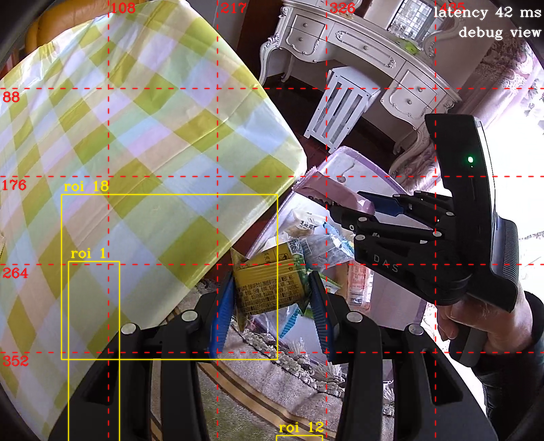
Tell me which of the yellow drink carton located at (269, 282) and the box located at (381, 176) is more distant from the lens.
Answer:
The box.
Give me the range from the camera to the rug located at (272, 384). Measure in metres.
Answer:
Approx. 0.112 m.
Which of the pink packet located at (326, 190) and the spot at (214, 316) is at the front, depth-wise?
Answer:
The spot at (214, 316).
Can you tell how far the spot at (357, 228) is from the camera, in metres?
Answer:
Approx. 0.151 m.
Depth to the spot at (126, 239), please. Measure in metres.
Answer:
Approx. 0.156 m.
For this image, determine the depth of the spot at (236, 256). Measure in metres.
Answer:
Approx. 0.123 m.
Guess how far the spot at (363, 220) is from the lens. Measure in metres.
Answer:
Approx. 0.157 m.
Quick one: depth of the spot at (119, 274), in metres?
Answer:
Approx. 0.142 m.
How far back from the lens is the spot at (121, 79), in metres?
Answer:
Approx. 0.213 m.
